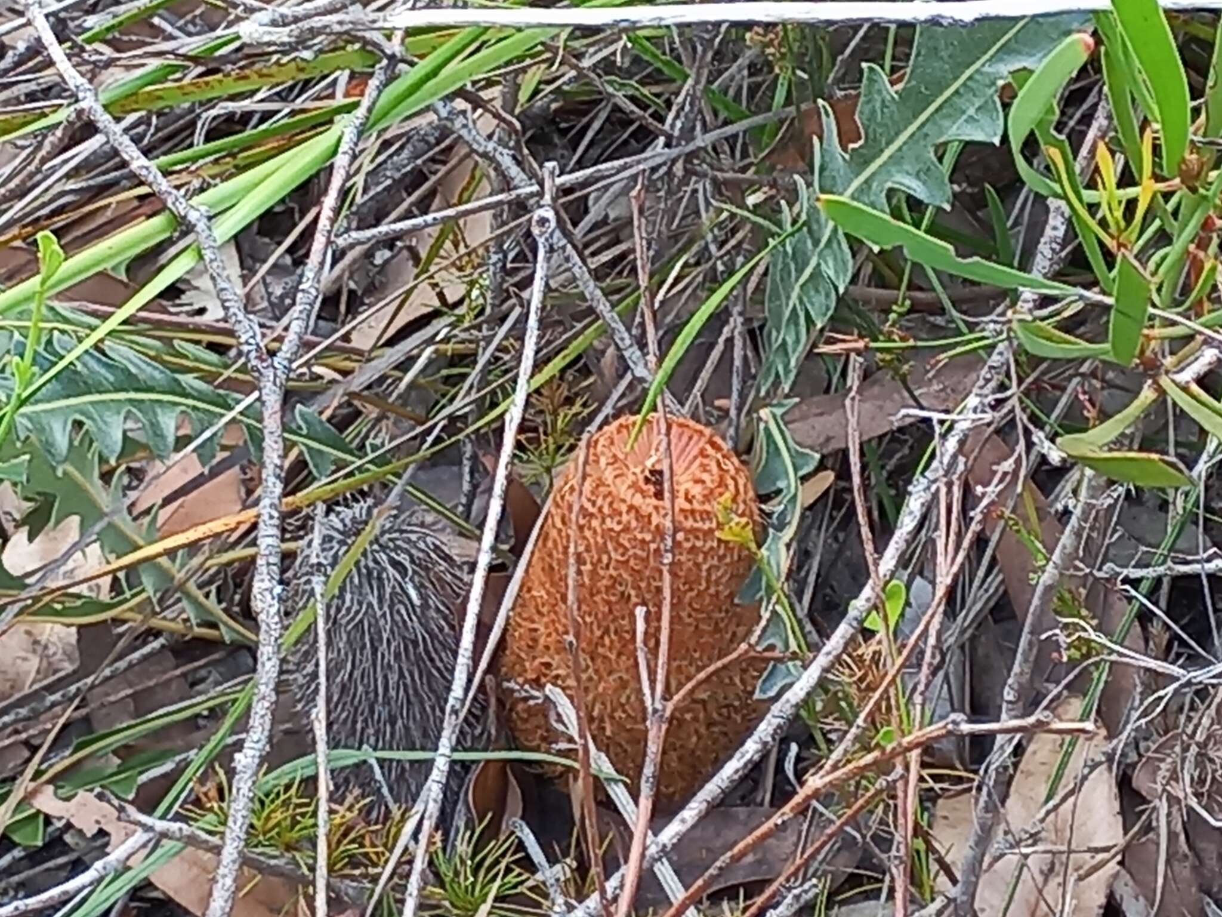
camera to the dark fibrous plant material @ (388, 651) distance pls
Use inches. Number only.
25.7
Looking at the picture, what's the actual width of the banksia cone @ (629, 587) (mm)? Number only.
63
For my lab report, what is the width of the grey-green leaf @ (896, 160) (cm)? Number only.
4.0
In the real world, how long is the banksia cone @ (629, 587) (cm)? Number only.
9.5
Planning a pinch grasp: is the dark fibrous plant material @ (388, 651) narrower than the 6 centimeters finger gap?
yes
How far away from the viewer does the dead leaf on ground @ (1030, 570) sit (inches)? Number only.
26.2
